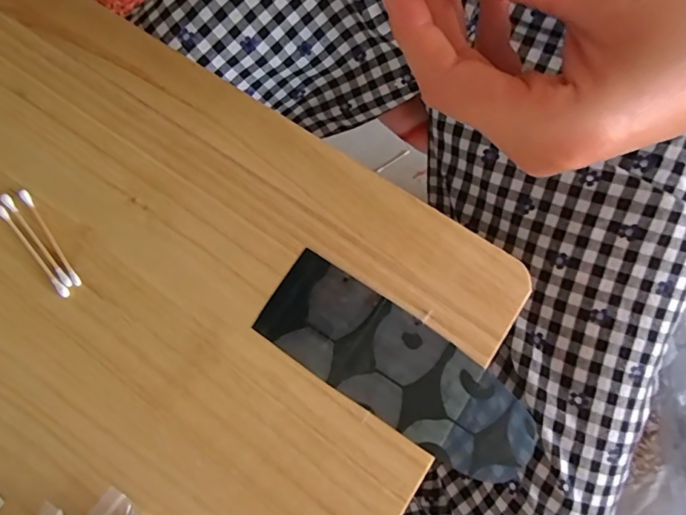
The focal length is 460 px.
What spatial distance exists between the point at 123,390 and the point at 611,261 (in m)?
0.315

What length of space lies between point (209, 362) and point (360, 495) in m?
0.115

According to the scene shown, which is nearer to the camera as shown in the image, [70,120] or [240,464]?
[240,464]

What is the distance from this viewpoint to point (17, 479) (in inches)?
9.50

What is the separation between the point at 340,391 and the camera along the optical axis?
0.891 feet

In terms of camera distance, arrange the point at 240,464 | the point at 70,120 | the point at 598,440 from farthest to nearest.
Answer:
the point at 598,440
the point at 70,120
the point at 240,464

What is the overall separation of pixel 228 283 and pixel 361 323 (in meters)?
0.084

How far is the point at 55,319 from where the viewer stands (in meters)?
0.258

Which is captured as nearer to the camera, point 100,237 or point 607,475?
point 100,237

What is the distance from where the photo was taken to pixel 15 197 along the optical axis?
0.875 feet

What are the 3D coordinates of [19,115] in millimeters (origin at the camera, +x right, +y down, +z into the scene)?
(-214, -94, 280)

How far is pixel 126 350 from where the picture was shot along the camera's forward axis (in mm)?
259

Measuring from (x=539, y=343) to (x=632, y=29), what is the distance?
8.88 inches

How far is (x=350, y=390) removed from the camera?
0.271m

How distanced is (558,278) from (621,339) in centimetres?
5.2

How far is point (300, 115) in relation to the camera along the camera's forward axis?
39.5 cm

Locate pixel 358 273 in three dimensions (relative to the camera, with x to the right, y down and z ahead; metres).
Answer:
(0.008, 0.010, 0.283)

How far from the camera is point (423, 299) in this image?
285 millimetres

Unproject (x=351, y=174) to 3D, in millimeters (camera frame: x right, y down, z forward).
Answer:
(4, -53, 295)

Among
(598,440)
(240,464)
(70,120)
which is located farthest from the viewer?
(598,440)

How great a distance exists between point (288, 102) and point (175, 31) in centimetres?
10.2

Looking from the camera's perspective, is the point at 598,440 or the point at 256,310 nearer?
the point at 256,310

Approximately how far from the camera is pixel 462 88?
0.158 m
